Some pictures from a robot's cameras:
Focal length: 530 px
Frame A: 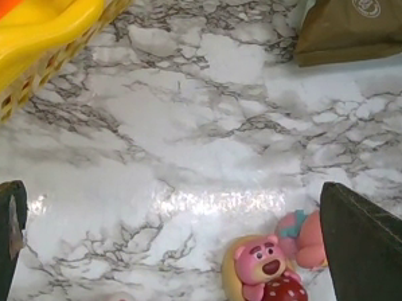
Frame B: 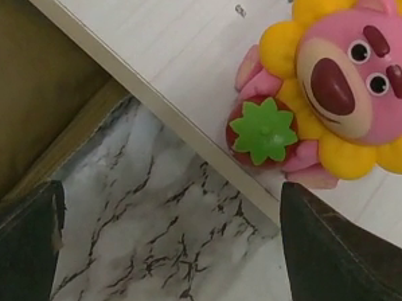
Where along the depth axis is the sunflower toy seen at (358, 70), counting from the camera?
128 millimeters

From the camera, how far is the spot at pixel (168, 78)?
166 millimeters

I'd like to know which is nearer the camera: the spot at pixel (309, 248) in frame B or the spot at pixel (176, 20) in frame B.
The spot at pixel (309, 248) in frame B

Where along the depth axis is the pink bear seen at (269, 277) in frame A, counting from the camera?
367 millimeters

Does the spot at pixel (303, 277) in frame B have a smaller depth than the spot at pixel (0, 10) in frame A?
Yes

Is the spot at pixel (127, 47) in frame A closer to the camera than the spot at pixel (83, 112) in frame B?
No

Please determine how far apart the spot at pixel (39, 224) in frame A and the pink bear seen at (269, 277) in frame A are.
162 millimeters

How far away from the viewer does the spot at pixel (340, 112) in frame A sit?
455 millimeters

